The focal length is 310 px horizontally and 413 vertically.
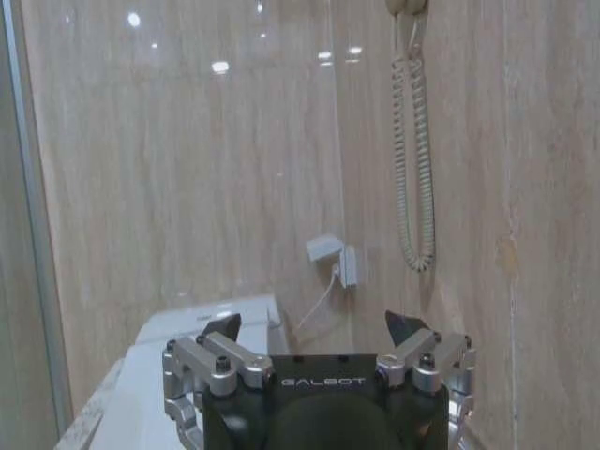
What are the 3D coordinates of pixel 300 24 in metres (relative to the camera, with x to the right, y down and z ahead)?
(-0.006, -0.483, 0.964)

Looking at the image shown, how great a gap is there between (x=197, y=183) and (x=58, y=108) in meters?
0.439

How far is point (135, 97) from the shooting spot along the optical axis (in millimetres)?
930

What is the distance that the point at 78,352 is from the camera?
96.3 centimetres

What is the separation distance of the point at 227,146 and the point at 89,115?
0.419 metres

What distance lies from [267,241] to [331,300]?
26.4 cm

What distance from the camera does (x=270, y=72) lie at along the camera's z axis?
96.2 centimetres

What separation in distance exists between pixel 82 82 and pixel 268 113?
56.2cm

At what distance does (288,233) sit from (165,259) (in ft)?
1.300

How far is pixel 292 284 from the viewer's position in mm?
1016

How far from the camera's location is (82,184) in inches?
36.80

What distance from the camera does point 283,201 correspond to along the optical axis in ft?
3.260

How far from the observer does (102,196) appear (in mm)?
941

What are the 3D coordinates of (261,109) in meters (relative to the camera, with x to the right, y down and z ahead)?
(-0.131, -0.282, 0.964)

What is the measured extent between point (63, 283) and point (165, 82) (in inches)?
22.52

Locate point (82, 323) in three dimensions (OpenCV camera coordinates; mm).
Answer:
(-698, 230, 959)

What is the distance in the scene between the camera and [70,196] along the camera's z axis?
934 millimetres

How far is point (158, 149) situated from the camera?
946 millimetres
